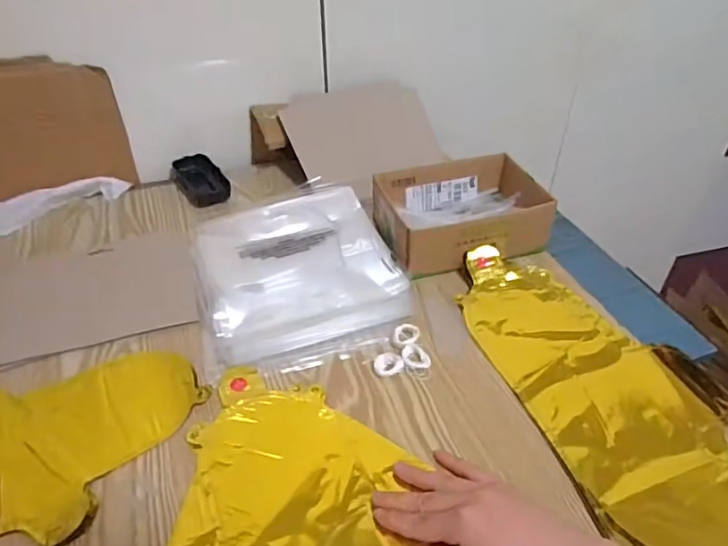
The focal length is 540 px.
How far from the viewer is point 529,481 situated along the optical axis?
43.7cm

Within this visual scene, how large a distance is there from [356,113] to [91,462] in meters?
0.530

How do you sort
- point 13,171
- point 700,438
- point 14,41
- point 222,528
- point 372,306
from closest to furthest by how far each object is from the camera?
point 222,528, point 700,438, point 372,306, point 14,41, point 13,171

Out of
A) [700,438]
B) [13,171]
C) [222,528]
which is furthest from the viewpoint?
[13,171]

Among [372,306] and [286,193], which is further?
[286,193]

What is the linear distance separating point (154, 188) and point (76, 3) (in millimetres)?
244

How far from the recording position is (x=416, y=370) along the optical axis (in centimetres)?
51.7

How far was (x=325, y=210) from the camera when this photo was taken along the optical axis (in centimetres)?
69.8

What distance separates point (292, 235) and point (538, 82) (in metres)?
0.612

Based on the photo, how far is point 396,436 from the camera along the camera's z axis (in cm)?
46.9

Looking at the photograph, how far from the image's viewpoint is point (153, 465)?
17.64 inches

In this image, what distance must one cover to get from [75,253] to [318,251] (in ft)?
0.979

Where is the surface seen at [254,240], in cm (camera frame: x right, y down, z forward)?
(-13.4, -4.0, 66.3)

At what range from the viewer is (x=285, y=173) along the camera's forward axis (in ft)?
2.642

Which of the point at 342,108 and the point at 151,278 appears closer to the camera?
the point at 151,278

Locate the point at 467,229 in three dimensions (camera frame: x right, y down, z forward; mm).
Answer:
(113, -48, 598)

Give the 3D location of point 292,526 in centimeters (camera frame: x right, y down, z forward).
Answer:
(-5.3, 19.0, 40.8)

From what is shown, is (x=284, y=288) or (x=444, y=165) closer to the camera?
(x=284, y=288)

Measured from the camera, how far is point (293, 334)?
0.550m

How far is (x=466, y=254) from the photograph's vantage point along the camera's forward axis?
619mm

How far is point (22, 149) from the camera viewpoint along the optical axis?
75.2cm

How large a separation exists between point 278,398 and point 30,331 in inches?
10.95

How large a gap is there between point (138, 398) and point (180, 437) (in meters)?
0.063
